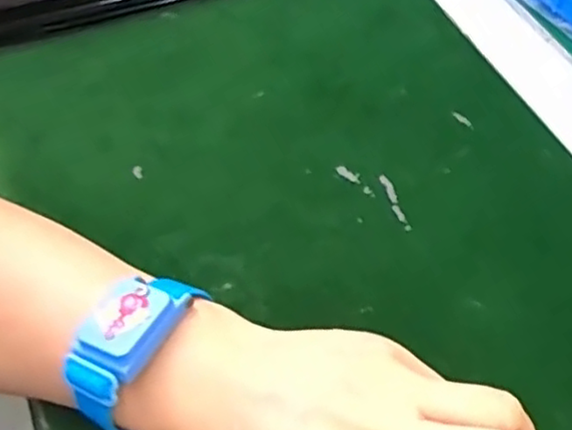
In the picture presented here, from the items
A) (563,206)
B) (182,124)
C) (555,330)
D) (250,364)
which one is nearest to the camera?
(250,364)

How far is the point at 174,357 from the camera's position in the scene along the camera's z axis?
250mm

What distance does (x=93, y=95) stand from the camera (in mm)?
418

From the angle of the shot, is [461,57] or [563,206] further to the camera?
[461,57]

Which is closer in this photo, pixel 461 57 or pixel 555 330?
pixel 555 330

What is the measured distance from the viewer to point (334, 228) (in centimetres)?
34.8

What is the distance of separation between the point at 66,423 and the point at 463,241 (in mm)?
207

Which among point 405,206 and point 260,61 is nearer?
point 405,206

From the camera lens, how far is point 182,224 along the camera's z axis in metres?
0.361

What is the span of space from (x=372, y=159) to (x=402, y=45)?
3.59 inches

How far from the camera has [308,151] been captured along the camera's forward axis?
14.72 inches

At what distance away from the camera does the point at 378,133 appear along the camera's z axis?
37.7cm

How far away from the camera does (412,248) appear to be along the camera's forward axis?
0.340 metres

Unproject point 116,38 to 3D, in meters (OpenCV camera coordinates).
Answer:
(-0.108, -0.114, 0.443)

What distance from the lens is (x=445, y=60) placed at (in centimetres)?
41.0

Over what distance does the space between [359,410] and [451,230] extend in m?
0.151

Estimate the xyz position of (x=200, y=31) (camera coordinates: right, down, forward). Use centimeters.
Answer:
(-5.5, -12.0, 44.2)

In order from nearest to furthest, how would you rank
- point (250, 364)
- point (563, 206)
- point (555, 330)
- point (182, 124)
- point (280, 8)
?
point (250, 364) → point (555, 330) → point (563, 206) → point (182, 124) → point (280, 8)

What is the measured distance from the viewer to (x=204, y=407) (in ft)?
0.774

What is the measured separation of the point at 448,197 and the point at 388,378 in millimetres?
152

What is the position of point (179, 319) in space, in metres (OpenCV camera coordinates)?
(-0.039, 0.039, 0.255)

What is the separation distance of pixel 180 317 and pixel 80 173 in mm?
170

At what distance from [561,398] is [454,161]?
13.5 centimetres
